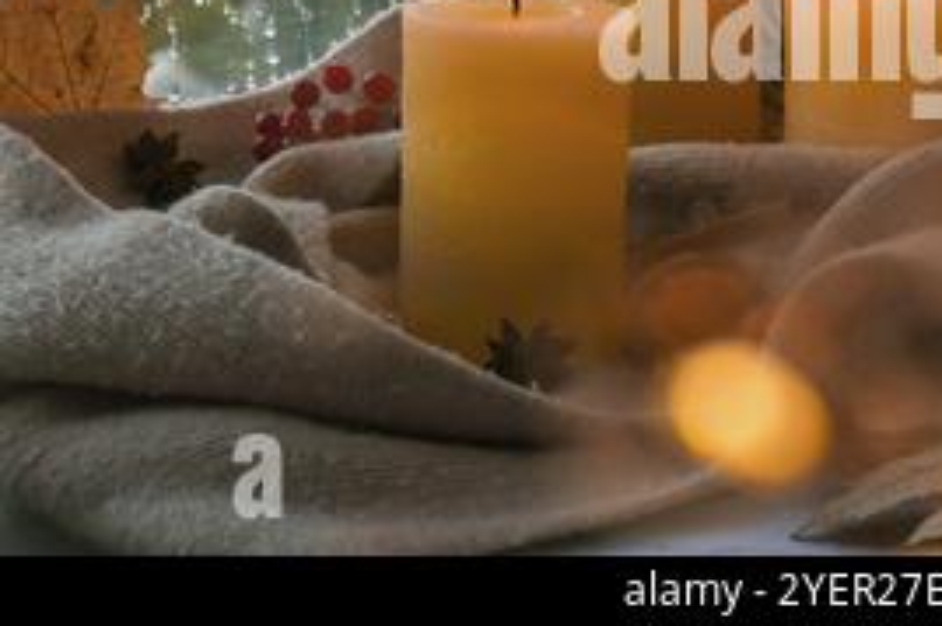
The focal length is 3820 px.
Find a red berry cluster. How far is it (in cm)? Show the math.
Position in the image: (327, 110)
Edge pixels: (257, 134), (397, 85)
Size in the image = sqrt((397 - 257)^2 + (134 - 85)^2) = 148 px
Real size: about 5.3 cm
Distance from the camera = focal length * real size / size in the image = 3820 * 5.3 / 148 = 136.8 cm
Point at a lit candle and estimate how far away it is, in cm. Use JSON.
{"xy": [513, 166], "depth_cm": 116.0}
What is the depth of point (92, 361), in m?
1.089
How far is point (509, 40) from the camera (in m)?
1.153
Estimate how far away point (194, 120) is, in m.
1.329
